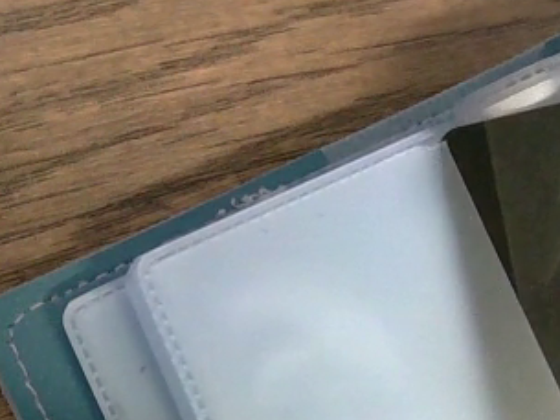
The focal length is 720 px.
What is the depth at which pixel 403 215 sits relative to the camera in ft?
0.34

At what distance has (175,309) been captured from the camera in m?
0.09

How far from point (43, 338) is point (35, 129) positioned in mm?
31

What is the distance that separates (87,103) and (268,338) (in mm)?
44

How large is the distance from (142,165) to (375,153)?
34mm

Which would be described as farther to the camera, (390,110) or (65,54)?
(390,110)

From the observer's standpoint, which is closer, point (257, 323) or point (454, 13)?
point (257, 323)

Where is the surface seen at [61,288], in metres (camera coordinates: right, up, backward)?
(-0.030, -0.011, -0.096)

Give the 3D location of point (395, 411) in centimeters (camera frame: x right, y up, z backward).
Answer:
(1.6, -2.8, -9.9)

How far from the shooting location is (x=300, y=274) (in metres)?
0.10

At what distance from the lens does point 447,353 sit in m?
0.10

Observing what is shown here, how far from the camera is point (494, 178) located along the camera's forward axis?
107mm

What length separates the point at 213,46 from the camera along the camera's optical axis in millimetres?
115

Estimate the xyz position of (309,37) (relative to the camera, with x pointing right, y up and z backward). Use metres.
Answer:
(0.004, 0.028, -0.122)

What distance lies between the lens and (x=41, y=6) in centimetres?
10.6

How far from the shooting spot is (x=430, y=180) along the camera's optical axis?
0.11 metres

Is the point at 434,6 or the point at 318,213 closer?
the point at 318,213

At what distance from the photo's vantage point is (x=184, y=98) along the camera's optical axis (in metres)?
0.11

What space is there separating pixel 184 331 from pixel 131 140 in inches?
1.25

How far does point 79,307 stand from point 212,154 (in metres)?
0.03
